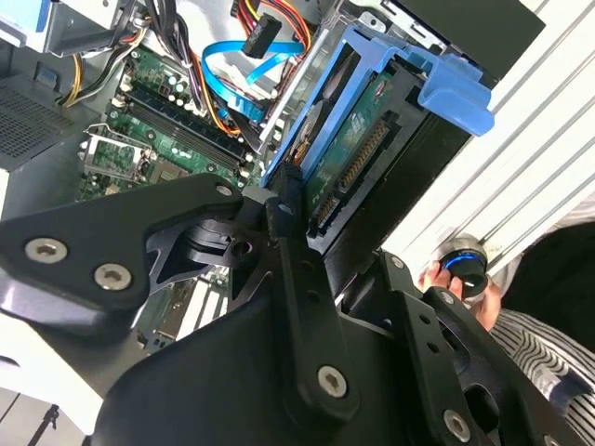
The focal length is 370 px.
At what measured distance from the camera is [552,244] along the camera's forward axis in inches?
29.37

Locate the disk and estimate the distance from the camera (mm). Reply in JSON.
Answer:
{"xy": [358, 150], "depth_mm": 115}

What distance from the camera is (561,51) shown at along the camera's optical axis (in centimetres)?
36.9

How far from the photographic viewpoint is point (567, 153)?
0.423 metres

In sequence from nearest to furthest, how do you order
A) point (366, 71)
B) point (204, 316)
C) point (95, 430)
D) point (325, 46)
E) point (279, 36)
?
1. point (95, 430)
2. point (366, 71)
3. point (325, 46)
4. point (279, 36)
5. point (204, 316)

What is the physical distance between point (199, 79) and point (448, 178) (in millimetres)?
307

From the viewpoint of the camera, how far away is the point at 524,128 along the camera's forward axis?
0.411 m

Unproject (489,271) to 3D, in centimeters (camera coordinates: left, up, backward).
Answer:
(-27.5, -7.2, -52.1)

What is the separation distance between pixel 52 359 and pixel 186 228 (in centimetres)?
4.2

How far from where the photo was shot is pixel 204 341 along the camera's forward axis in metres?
0.067

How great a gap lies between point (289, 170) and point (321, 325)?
9.0cm

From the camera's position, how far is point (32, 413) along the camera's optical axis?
1462mm

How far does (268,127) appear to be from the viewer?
27.0 cm

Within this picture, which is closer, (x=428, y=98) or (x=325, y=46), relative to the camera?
(x=428, y=98)

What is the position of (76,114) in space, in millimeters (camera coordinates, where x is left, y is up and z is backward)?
(232, 113, -388)

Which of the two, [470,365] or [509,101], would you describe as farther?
[509,101]

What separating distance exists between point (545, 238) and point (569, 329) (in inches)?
7.40

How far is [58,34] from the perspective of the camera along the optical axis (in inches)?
9.48
